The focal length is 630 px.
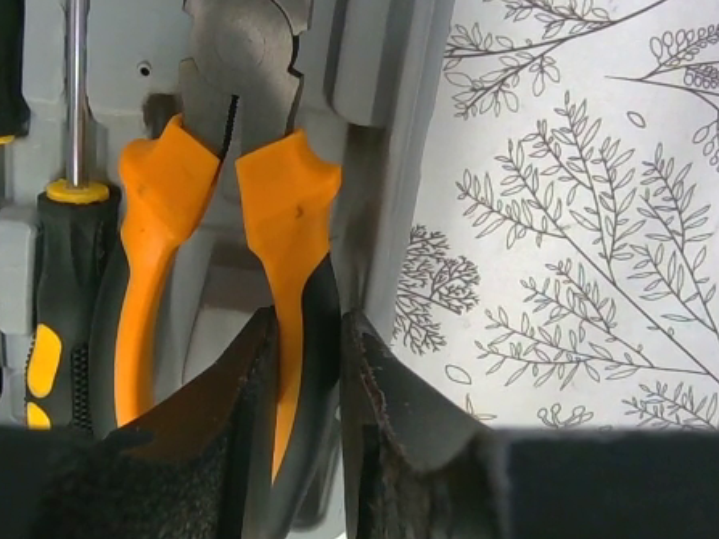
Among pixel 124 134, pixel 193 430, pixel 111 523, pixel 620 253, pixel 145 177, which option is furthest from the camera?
pixel 620 253

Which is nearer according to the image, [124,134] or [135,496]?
[135,496]

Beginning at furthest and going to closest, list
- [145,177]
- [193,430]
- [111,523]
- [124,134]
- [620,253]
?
1. [620,253]
2. [124,134]
3. [145,177]
4. [193,430]
5. [111,523]

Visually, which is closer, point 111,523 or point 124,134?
point 111,523

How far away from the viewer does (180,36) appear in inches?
5.26

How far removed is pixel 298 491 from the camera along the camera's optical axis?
146 mm

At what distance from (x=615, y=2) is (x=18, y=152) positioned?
14.7cm

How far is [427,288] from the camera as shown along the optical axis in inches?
6.97

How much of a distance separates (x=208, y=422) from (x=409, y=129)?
0.277ft

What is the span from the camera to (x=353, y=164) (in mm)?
149

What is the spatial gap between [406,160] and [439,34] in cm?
2.8

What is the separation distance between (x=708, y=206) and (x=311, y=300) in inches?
4.40

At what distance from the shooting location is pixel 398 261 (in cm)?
15.1

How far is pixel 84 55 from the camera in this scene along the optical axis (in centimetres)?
13.3

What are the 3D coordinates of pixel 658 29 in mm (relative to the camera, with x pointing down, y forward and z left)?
(-58, 154, -72)

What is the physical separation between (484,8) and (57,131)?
10.6 cm

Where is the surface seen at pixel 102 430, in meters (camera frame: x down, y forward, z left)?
(0.039, 0.151, 0.063)

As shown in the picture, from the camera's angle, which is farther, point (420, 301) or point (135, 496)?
point (420, 301)

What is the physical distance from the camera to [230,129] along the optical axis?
12.1 cm

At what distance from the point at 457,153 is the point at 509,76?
0.074 feet

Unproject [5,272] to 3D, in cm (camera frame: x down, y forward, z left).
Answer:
(0.1, 15.1, 8.9)

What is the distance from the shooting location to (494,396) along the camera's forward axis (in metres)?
0.19

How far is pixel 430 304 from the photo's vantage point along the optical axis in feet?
0.59
